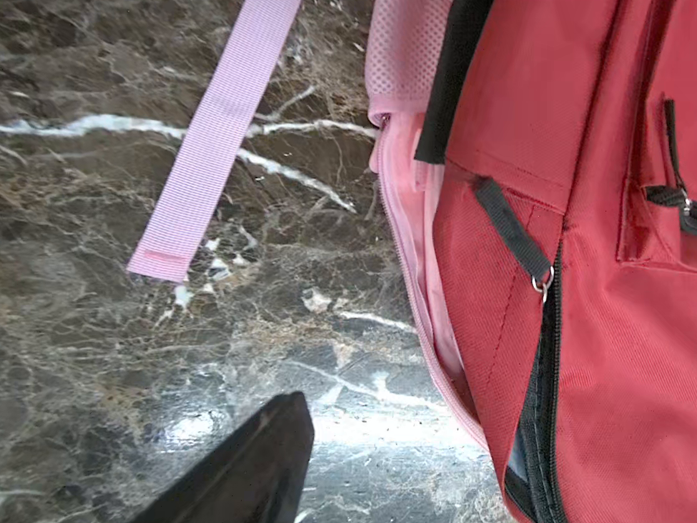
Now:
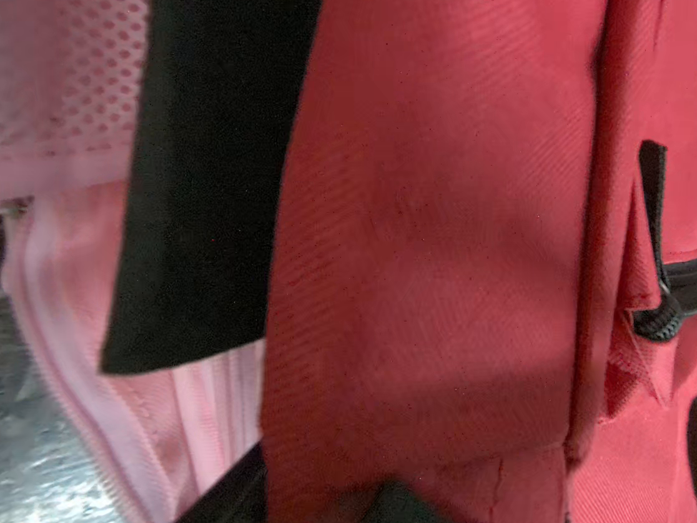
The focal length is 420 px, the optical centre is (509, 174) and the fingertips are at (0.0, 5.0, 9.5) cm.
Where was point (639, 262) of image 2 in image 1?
[648, 159]
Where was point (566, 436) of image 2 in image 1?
[565, 211]
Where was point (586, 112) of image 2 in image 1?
[589, 69]
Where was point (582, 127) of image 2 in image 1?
[586, 76]
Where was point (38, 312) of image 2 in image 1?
[384, 167]
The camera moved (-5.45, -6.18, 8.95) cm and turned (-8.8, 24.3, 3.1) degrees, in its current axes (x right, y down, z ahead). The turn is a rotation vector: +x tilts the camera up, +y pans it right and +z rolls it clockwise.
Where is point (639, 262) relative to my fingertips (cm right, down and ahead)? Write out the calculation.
In image 1: (648, 159)
Lens distortion: small
Without the rotation = (648, 159) rotated by (8.8, -24.3, -3.1) degrees = (463, 92)
Parallax in x = 463 - 639 = -176 px
Pixels from centre = 463 - 509 = -46 px
Depth = (focal length * move right - pixels from centre * move ahead) / parallax = (420 * (-5.45) - (-46) * 8.95) / (-176) = (-2289 - (-411.7)) / (-176) = -1877.3 / (-176) = 10.7 cm
Right of the camera = (x - centre x) * depth / focal length = (639 - 509) * 10.7 / 420 = 3.3 cm
Down from the camera = (y - centre y) * depth / focal length = (262 - 174) * 10.7 / 420 = 2.2 cm
Offset = (right, down, depth) - fingertips = (3.3, 2.2, 10.7) - (0.0, 5.0, 9.5) = (3.3, -2.8, 1.2) cm
Between the fingers? no
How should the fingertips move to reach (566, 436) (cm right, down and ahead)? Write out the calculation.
In image 1: (565, 211)
Lens distortion: small
Without the rotation = (565, 211) rotated by (8.8, -24.3, -3.1) degrees = (383, 147)
Parallax in y = 147 - 436 = -289 px
Pixels from centre = 147 - 174 = -27 px
Depth = (focal length * move down - pixels from centre * move ahead) / parallax = (420 * (-6.18) - (-27) * 8.95) / (-289) = (-2595.6 - (-241.65)) / (-289) = -2353.95 / (-289) = 8.1 cm
Right of the camera ~ 1.1 cm
Down from the camera ~ 4.8 cm
Offset = (right, down, depth) - fingertips = (1.1, 4.8, 8.1) - (0.0, 5.0, 9.5) = (1.1, -0.2, -1.4) cm
Between the fingers? yes
